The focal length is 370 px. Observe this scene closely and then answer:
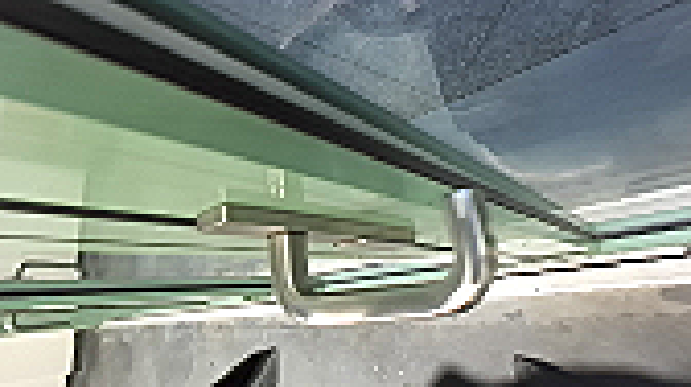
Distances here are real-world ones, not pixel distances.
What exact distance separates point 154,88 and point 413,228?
244mm

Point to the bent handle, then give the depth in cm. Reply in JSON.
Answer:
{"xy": [380, 310], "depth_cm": 17.0}

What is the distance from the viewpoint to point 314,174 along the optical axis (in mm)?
166

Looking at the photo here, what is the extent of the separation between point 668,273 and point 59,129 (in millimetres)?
1179

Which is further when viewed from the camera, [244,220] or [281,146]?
[244,220]

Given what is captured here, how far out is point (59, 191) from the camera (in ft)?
0.522

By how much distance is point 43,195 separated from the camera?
0.530ft

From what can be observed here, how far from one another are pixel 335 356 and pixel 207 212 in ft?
4.874

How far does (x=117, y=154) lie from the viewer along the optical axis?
12.8 cm

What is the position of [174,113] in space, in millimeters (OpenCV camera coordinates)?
(-56, -27, 124)

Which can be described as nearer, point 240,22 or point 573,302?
point 240,22

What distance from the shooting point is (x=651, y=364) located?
0.885 metres

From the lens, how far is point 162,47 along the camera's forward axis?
0.126 m

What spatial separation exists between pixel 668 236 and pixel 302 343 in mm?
1383

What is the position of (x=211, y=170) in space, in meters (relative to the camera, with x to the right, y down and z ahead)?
(-0.053, -0.009, 0.149)

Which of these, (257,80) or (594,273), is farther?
(594,273)

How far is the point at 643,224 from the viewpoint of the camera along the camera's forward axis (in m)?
0.753

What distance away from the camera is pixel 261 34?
16.6cm
